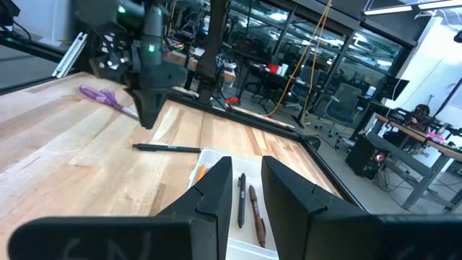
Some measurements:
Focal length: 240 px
Am I, at my fingertips, closer than 20 centimeters to the black pen at (241, 181)? (yes/no)
no
